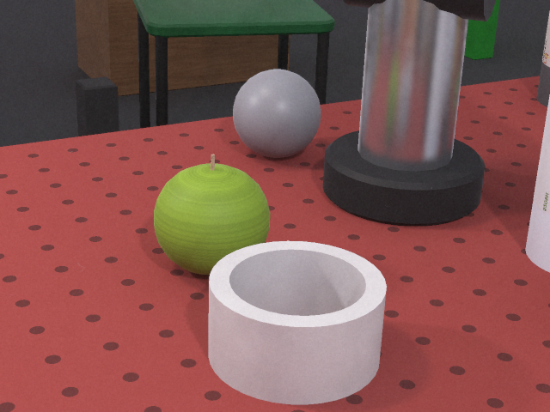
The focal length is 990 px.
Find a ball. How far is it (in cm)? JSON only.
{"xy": [277, 113], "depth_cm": 80.2}
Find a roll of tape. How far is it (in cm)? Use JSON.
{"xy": [290, 342], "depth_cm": 51.2}
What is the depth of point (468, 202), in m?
0.743
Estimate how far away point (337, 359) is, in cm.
52.1
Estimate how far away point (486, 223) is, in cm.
74.3
